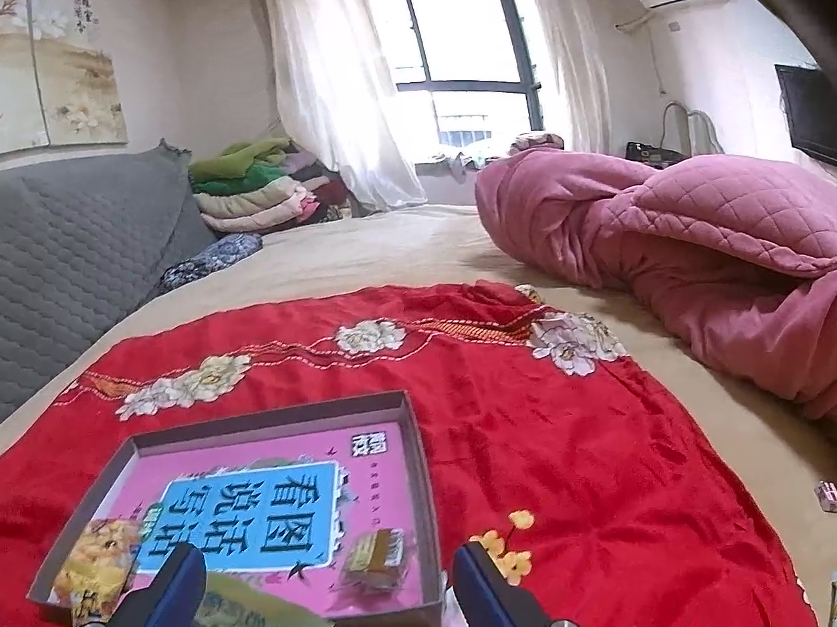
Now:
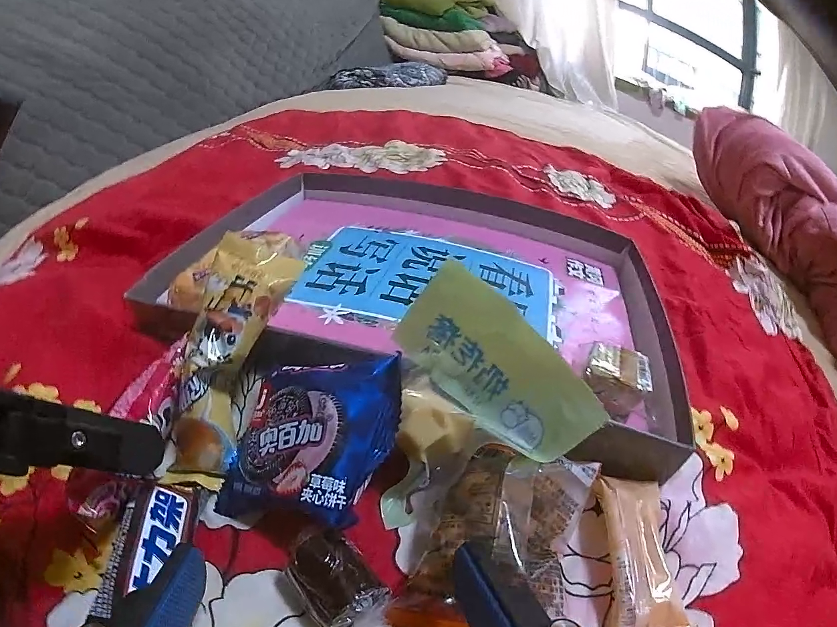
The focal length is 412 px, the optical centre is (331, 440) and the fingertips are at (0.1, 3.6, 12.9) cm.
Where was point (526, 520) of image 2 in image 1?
out of view
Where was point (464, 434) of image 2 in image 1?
out of view
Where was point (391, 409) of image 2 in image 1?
out of view
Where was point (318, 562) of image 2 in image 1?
out of view
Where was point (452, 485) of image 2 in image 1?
out of view
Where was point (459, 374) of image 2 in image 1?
[235, 622]
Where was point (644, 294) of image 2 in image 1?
[415, 448]
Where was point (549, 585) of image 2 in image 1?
out of view
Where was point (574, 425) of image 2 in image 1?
out of view
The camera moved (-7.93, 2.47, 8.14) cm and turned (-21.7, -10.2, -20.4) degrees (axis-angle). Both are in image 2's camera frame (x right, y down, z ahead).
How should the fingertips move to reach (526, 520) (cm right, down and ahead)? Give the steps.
Same point in image 1: out of view, so can't triangulate
Depth by eye ≈ 12.5 cm
Right of the camera ≈ 6.5 cm
Down from the camera ≈ 2.7 cm
Offset = (right, down, depth) - fingertips = (6.5, 2.7, 12.5) - (0.1, 3.6, 12.9) = (6.4, -0.9, -0.4) cm
Is that point where the fingertips would close? no
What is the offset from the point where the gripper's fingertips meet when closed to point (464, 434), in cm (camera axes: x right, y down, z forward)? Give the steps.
Same point in image 1: out of view, so can't triangulate
Depth by eye ≈ 14.4 cm
Right of the camera ≈ 4.8 cm
Down from the camera ≈ -0.2 cm
Offset = (right, down, depth) - fingertips = (4.8, -0.2, 14.4) - (0.1, 3.6, 12.9) = (4.7, -3.8, 1.5) cm
Is that point where the fingertips would close? no
